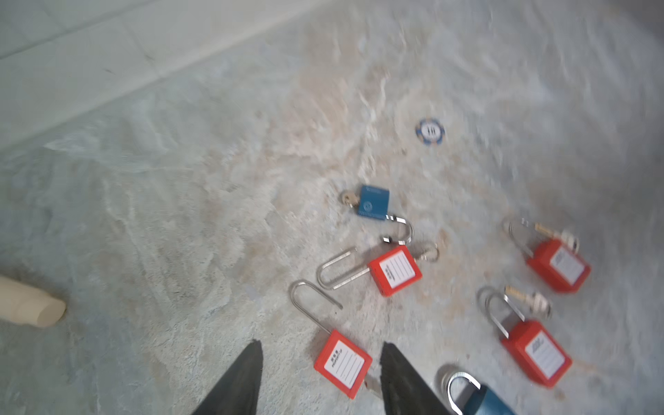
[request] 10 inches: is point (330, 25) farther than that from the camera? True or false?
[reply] true
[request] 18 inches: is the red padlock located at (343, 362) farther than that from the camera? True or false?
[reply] false
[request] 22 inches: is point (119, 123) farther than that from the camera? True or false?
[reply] false
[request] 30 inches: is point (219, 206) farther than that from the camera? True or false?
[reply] false
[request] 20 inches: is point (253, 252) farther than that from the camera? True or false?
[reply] false
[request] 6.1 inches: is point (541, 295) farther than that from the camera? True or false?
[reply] true
